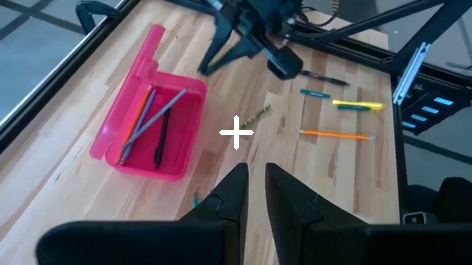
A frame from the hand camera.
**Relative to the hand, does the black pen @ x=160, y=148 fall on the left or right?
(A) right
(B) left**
(B)

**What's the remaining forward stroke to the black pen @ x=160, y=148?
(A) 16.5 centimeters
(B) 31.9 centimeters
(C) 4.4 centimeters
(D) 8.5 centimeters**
(B)

